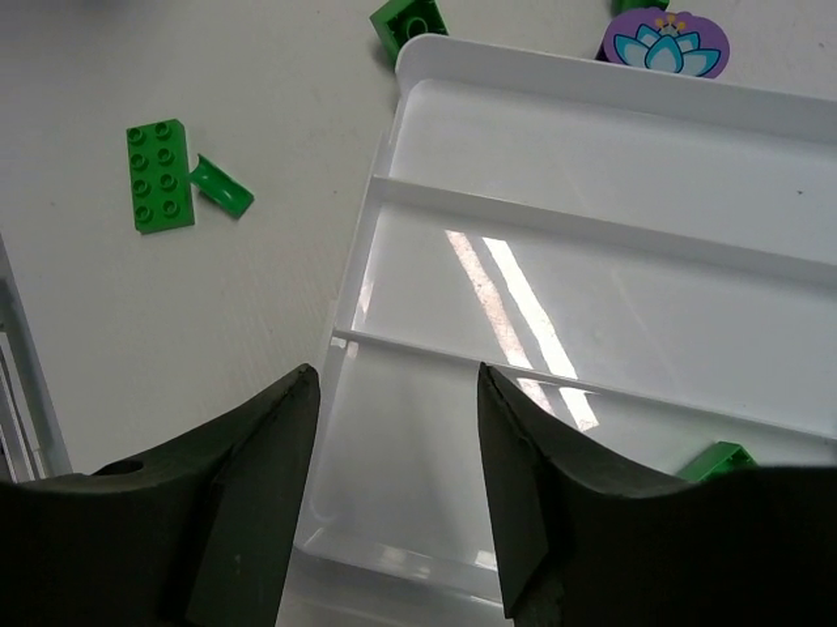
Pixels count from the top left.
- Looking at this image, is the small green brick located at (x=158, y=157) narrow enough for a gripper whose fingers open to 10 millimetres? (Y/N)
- N
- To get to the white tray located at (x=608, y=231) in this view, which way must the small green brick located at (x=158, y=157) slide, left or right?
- right
